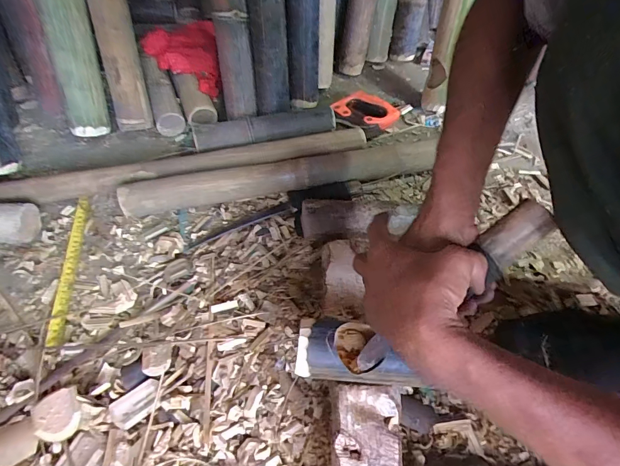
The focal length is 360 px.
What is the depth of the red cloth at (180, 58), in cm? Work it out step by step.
Endpoints: (140, 47), (216, 47)
True span: about 16.4 cm
Span in pixels = 216 - 140 = 76 px
Distance from the camera = focal length * true span / span in pixels = 360 * 16.4 / 76 = 77.7 cm
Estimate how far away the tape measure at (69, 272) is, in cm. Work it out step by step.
Endpoints: (83, 198), (52, 347)
True span: about 23.1 cm
Span in pixels = sqrt((83 - 52)^2 + (347 - 198)^2) = 152 px
Distance from the camera = focal length * true span / span in pixels = 360 * 23.1 / 152 = 54.7 cm
